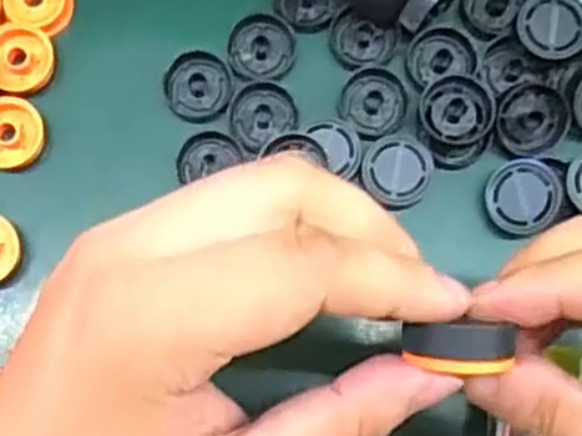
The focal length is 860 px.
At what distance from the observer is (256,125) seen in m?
0.313

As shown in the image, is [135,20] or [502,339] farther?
[135,20]

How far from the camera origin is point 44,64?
31.3 cm

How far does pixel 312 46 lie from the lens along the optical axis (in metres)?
0.321

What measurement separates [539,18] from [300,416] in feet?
0.608

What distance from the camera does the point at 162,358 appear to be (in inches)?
6.72

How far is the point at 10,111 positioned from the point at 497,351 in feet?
0.641

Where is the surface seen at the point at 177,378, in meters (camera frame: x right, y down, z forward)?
(-0.023, 0.033, 0.174)

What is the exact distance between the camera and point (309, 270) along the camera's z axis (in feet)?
0.572

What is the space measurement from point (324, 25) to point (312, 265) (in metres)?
0.168

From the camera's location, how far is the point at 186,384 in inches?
6.93

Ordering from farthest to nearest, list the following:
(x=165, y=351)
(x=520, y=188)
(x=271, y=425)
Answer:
1. (x=520, y=188)
2. (x=271, y=425)
3. (x=165, y=351)

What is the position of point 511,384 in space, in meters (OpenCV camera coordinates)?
(0.051, 0.039, 0.201)

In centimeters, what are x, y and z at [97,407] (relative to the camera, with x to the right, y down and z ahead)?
(-4.0, 3.9, 17.3)

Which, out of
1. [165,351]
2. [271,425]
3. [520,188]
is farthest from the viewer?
[520,188]

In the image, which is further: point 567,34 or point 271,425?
point 567,34

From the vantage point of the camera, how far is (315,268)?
175 millimetres

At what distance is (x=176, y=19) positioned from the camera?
321mm

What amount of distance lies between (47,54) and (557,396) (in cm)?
21.4

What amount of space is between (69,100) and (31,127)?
19 mm

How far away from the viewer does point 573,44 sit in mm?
306

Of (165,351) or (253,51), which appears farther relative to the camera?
(253,51)

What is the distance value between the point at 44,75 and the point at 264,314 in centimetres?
18.0
